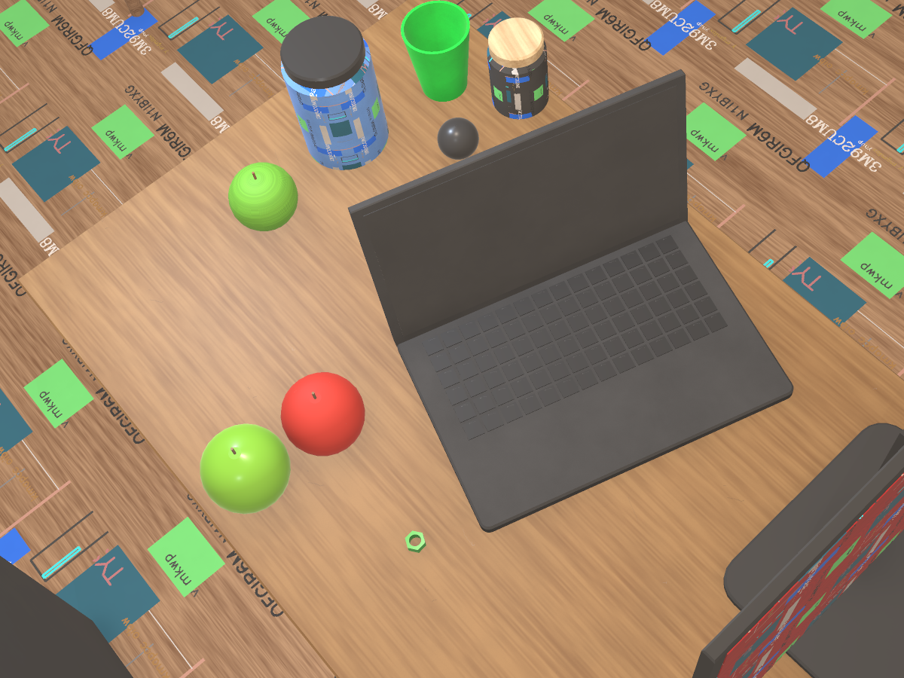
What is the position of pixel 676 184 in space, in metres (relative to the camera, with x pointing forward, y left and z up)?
(1.135, -0.210, 0.145)

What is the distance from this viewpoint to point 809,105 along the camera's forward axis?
2.188m

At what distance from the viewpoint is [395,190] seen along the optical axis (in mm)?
1008

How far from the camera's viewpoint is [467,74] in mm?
1285

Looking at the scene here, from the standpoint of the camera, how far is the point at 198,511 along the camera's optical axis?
194.4cm

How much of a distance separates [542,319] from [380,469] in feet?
0.684

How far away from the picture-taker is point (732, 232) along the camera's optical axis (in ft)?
6.830

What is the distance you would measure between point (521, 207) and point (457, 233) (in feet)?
0.203

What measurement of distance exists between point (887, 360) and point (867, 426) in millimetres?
935

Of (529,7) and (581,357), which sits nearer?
(581,357)

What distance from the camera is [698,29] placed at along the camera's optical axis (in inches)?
90.26

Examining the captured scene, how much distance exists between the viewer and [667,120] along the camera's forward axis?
41.96 inches

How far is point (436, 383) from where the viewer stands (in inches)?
44.42

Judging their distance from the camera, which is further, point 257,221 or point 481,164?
point 257,221

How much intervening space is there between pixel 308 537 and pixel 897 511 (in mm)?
542

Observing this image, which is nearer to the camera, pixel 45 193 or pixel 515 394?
pixel 515 394

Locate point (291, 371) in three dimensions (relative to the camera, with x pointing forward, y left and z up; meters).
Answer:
(1.163, 0.153, -0.031)
